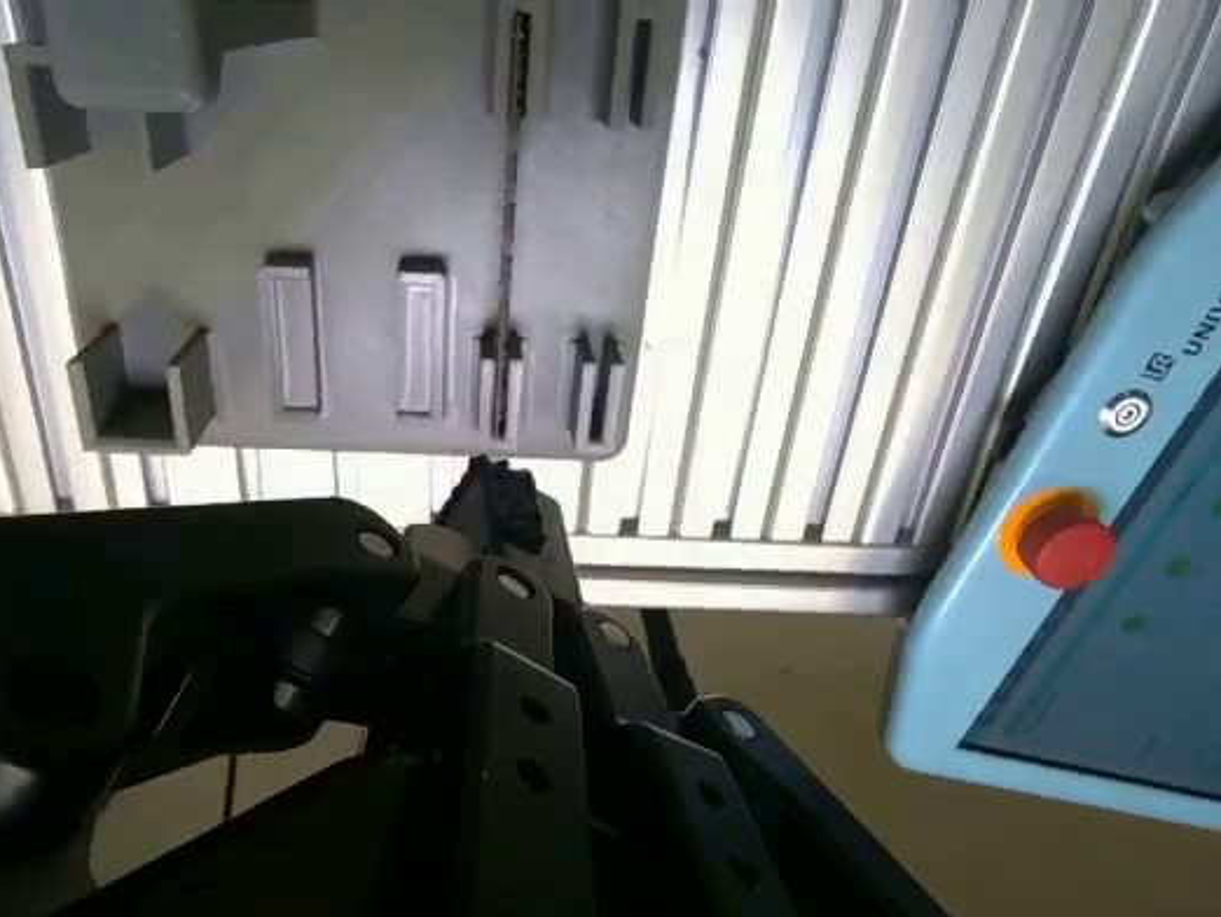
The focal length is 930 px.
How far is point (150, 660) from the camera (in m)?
0.082
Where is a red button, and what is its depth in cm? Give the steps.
Position in the image: (1065, 543)
Edges: (1031, 521), (1102, 575)
Span in the image = √((1102 − 1031)² + (575 − 521)²) = 89 px
Physical span ≈ 3.2 cm
Distance from the camera = focal length × physical span / span in the image = 930 × 3.2 / 89 = 33.4 cm
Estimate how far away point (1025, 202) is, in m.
0.321
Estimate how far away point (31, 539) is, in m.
0.082
